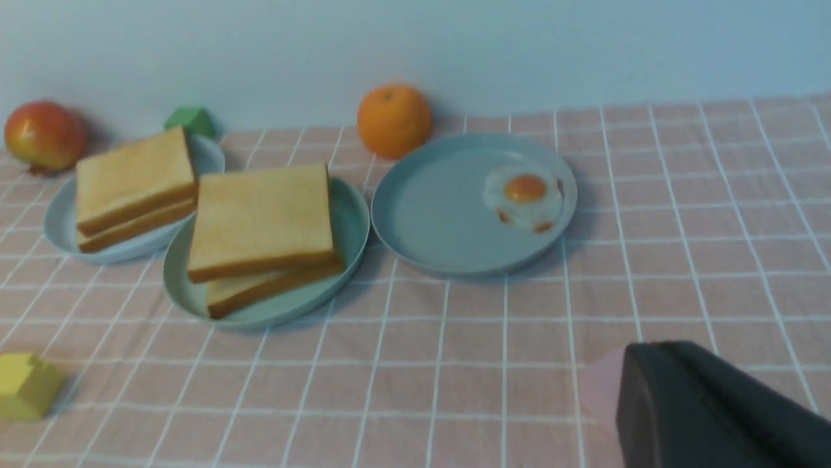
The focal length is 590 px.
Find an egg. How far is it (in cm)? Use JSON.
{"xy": [523, 195], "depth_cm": 53.2}
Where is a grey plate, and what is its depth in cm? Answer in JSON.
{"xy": [437, 225], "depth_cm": 53.1}
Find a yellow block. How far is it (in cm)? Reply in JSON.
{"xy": [30, 377], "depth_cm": 43.1}
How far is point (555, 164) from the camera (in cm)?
55.6
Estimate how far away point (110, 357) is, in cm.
47.7
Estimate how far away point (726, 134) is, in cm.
56.7
